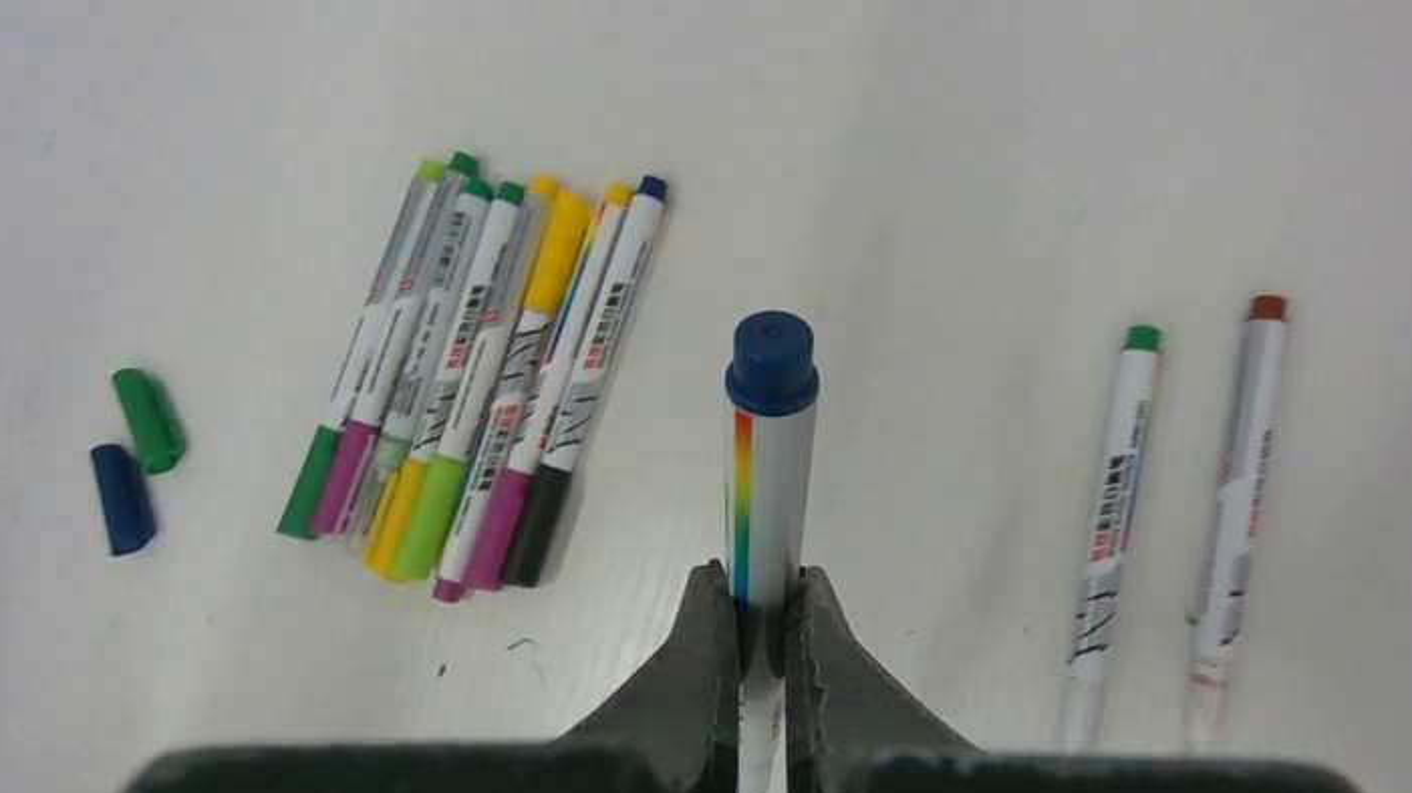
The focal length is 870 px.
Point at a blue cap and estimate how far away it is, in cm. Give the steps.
Pixel: (772, 373)
Edge pixels: (772, 310), (772, 415)
Apparent size = 415 - 310 = 105 px
Real size ≈ 1.1 cm
Depth = focal length · real size / apparent size = 870 · 1.1 / 105 = 9.1 cm
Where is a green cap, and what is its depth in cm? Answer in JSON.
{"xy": [144, 401], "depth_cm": 32.0}
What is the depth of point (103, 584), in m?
0.324
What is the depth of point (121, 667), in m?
0.318
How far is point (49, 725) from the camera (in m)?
0.322
